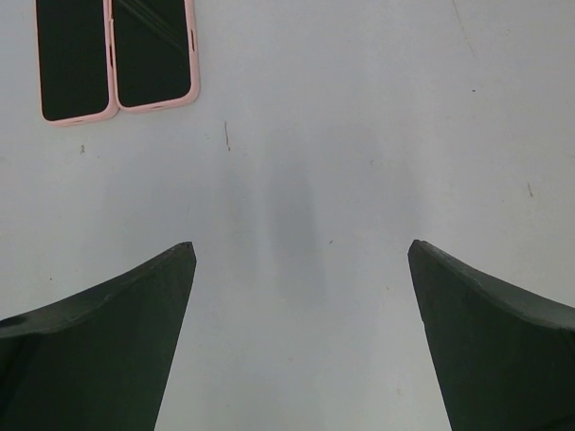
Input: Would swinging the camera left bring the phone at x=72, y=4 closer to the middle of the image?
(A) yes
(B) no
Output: (A) yes
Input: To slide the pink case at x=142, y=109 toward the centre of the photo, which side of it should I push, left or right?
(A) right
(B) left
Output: (B) left
